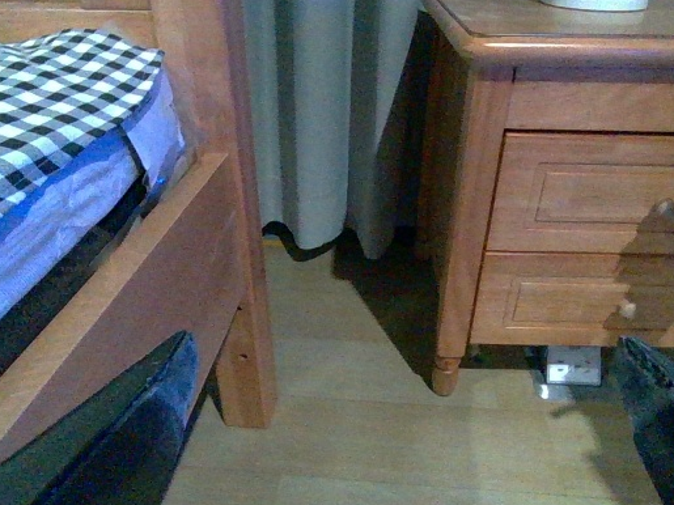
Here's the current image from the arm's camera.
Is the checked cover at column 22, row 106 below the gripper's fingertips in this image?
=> no
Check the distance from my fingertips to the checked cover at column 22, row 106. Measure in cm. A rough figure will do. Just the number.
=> 30
